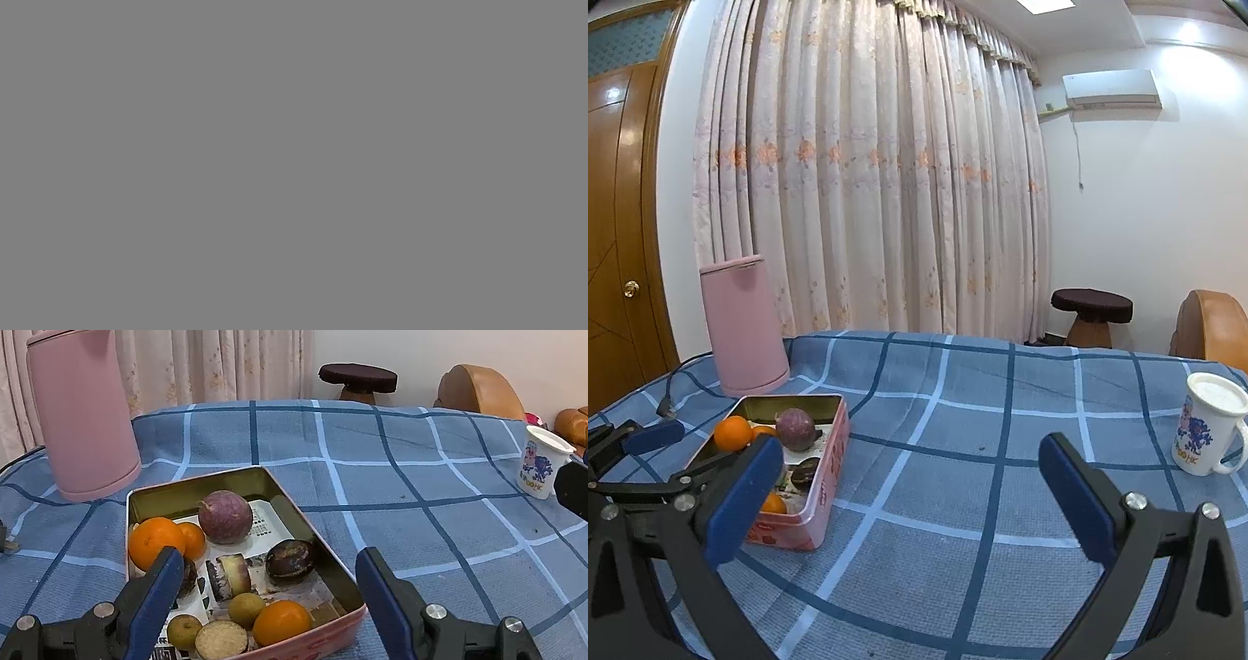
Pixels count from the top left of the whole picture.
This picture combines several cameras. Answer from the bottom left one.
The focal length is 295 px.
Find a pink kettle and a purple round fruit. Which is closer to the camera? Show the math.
Pink kettle: at (83, 408), depth ≈ 29.8 cm
Purple round fruit: at (225, 517), depth ≈ 25.2 cm
Depths: 25.2 < 29.8
Answer: purple round fruit
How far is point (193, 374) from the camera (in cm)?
139.8
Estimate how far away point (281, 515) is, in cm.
29.9
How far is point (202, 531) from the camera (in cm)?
26.8
